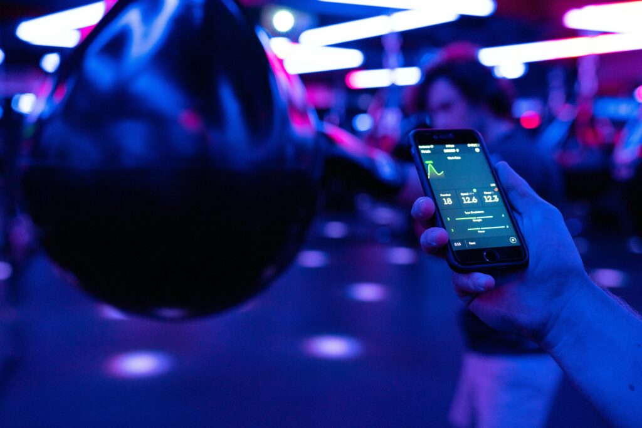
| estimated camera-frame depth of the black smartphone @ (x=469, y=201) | 86.7 centimetres |
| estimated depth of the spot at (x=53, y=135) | 94.3 centimetres |
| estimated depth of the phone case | 83.3 centimetres |
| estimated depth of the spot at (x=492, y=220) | 86.0 centimetres |
